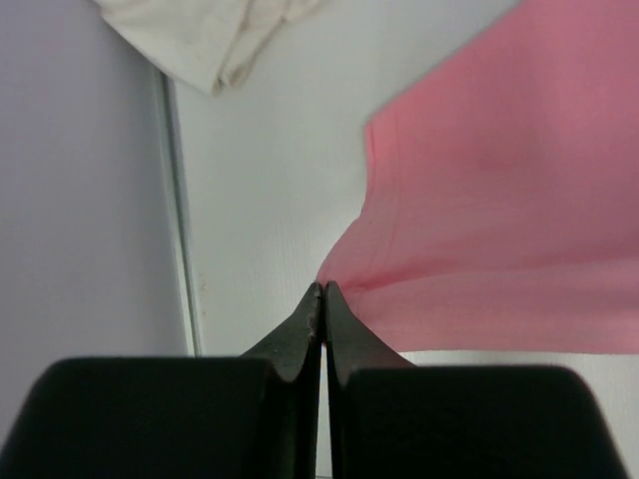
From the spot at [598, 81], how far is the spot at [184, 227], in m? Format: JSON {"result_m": 0.415}
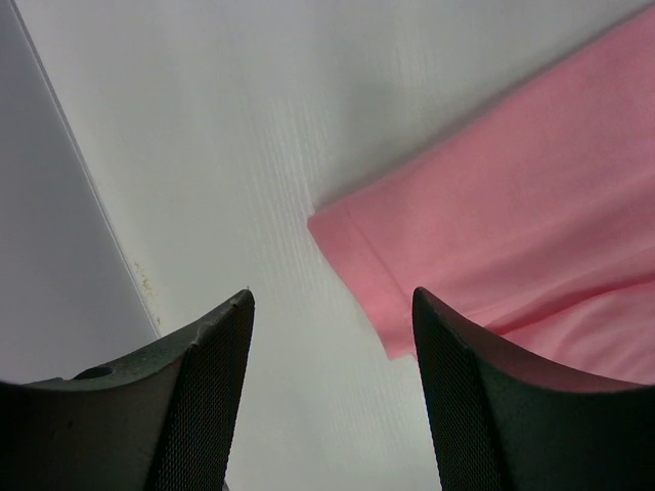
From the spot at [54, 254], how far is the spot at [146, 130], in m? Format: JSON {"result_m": 0.131}
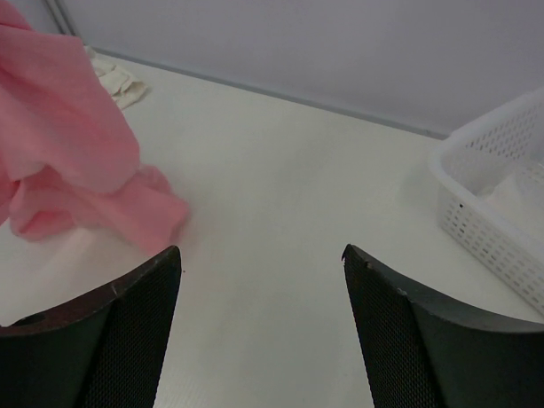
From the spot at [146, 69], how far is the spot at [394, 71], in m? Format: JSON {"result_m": 0.477}
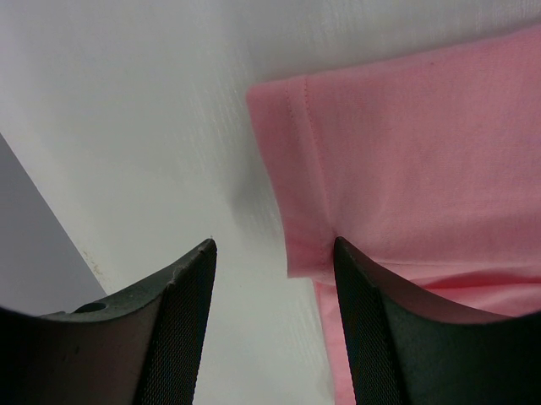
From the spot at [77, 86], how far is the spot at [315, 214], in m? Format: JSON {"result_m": 0.130}
